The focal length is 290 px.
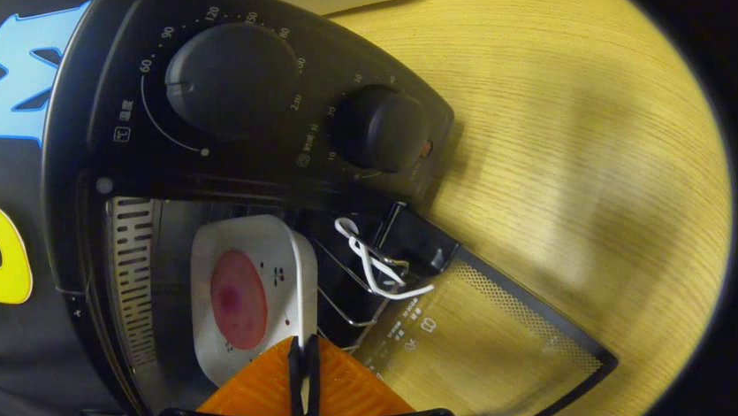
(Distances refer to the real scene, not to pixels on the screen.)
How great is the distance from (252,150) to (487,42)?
0.624 ft

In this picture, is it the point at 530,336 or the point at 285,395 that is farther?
the point at 530,336

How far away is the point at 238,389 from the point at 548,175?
0.184 meters

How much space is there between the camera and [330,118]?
102 mm

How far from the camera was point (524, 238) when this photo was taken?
0.136 metres

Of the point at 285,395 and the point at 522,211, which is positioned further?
the point at 522,211

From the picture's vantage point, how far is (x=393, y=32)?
0.220m

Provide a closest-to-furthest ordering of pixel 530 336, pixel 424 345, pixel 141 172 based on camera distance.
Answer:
pixel 141 172
pixel 530 336
pixel 424 345

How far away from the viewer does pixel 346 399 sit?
8.0 cm

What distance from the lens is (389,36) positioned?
0.732 ft

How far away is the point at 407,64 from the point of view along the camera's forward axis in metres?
0.207

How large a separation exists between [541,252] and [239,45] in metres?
0.163

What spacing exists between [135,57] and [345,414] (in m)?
0.144

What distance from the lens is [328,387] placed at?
0.088 meters

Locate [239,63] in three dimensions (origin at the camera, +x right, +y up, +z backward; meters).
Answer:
(-0.035, 0.049, -0.065)

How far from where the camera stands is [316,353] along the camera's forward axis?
11.3cm

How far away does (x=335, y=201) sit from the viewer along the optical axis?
122 mm

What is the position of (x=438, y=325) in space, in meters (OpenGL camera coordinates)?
(0.046, -0.081, -0.158)

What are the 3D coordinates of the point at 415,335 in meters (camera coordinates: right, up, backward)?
(0.034, -0.093, -0.165)

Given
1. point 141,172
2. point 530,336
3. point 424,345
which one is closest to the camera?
point 141,172

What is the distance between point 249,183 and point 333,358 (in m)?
0.095

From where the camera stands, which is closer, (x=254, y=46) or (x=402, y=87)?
(x=254, y=46)

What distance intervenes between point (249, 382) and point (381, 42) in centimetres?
30.5
